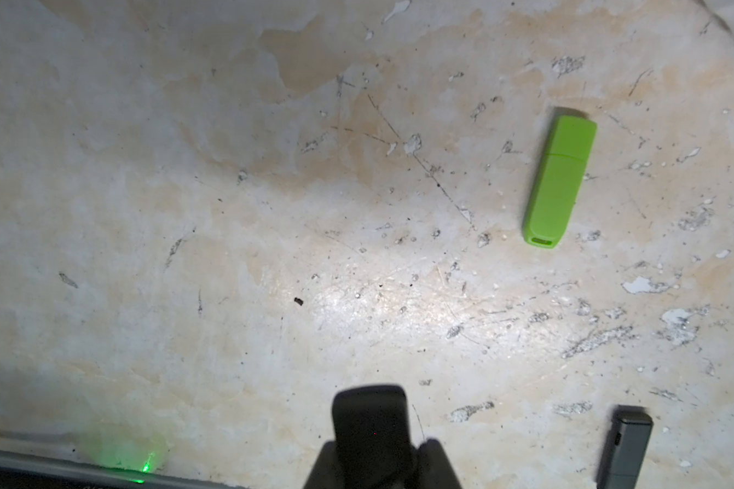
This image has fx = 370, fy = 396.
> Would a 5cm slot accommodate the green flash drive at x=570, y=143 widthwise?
Yes
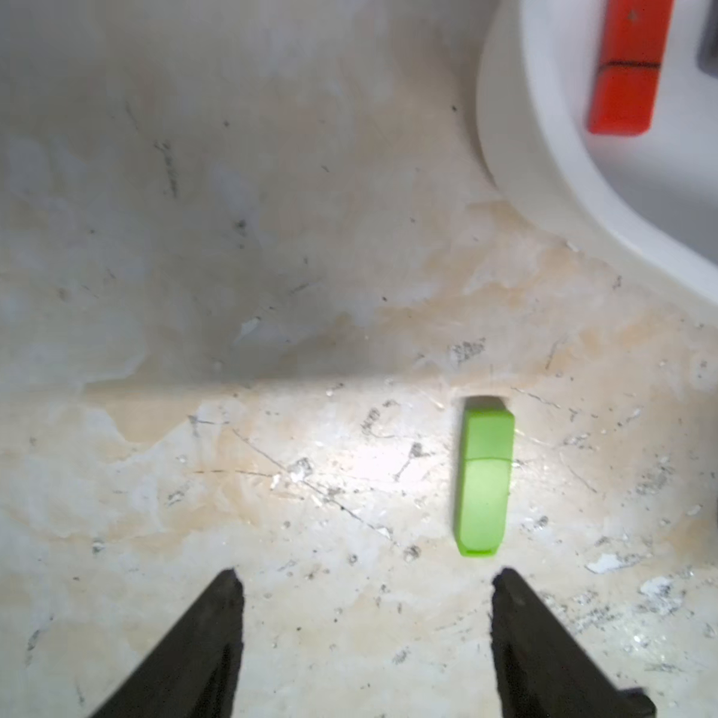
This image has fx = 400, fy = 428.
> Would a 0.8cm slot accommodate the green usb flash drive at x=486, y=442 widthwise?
No
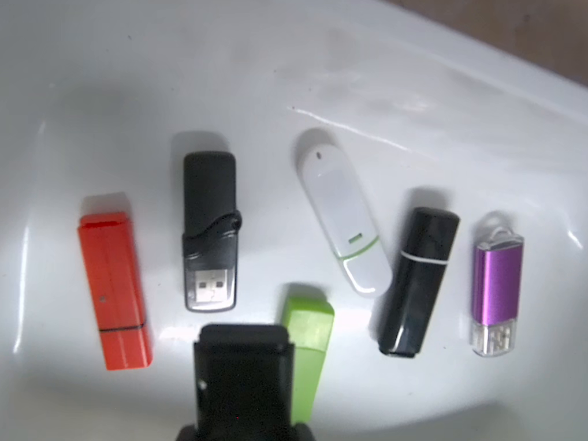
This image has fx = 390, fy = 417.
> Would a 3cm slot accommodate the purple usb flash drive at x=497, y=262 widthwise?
Yes
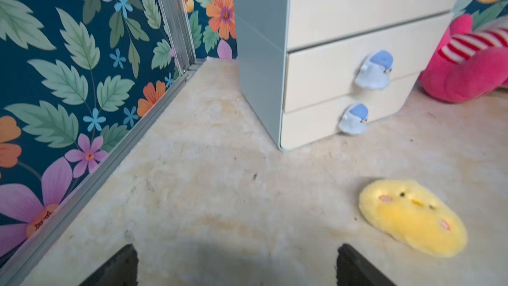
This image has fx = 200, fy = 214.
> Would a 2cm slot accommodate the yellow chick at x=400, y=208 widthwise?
No
